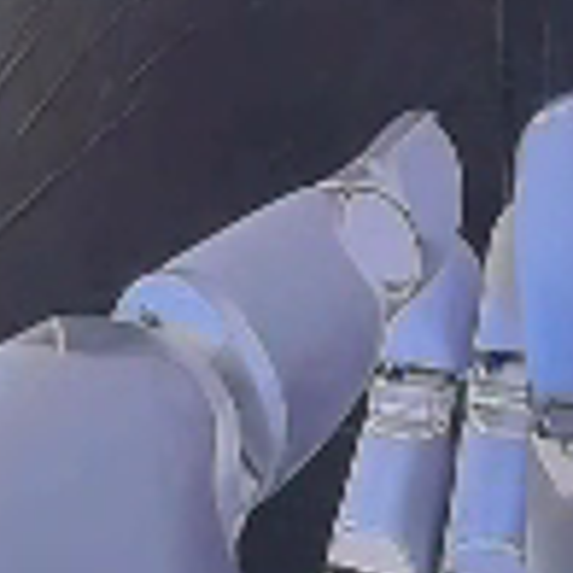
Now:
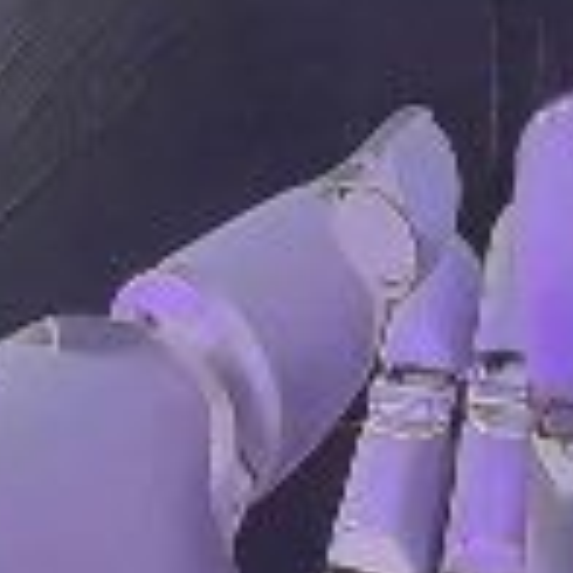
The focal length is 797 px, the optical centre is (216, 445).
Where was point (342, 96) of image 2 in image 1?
[347, 98]
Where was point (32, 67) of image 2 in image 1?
[39, 71]
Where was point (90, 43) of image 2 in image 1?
[97, 48]
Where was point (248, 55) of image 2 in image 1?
[256, 59]
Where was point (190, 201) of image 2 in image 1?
[198, 206]
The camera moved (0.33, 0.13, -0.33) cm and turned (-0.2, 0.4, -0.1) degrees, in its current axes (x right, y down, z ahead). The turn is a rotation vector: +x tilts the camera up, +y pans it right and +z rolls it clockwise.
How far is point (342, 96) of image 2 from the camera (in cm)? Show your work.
Match in image 1: (347, 98)
Lens distortion: too large to triangulate
Depth ≈ 91.9 cm
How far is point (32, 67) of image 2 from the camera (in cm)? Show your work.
Match in image 1: (39, 71)
Lens distortion: too large to triangulate
Depth ≈ 112.1 cm
